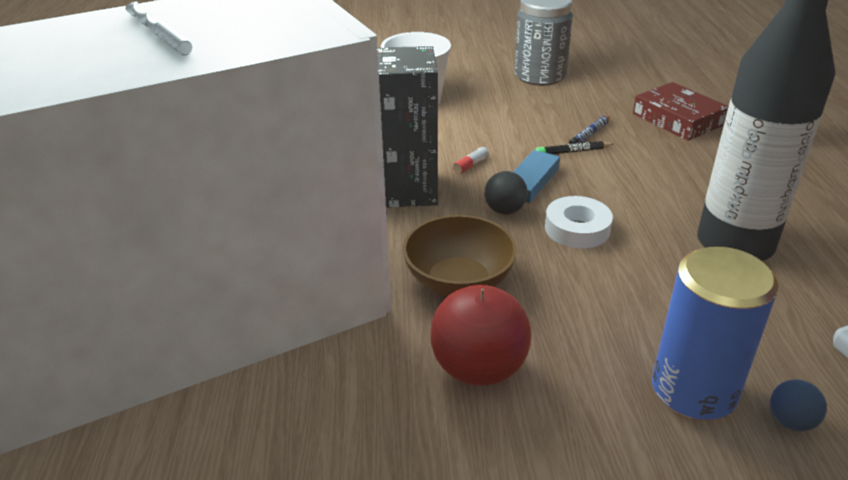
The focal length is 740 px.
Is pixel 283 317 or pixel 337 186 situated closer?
pixel 337 186

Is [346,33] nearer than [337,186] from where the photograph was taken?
Yes

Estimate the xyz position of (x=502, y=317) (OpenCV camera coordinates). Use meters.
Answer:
(0.059, 0.059, 0.560)

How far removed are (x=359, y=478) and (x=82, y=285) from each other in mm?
235

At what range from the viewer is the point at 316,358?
62.5 centimetres

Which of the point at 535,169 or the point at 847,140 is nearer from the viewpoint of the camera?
the point at 535,169

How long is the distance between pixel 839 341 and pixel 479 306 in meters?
0.309

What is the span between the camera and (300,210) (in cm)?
56.2

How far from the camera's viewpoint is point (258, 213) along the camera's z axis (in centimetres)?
54.6

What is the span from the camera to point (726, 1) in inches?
51.92

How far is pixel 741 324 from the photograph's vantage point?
0.503 m

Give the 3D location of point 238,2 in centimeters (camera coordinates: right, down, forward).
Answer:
(-14.5, -18.5, 57.9)

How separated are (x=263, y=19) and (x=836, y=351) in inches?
21.13

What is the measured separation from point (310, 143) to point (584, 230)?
31.9cm

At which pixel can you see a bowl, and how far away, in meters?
[459, 253], 0.728 meters

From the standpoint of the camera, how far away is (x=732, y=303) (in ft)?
1.623

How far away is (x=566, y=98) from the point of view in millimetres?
1015

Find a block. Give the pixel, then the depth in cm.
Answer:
[537,171], 83.0 cm

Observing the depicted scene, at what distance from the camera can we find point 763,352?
62.3 centimetres
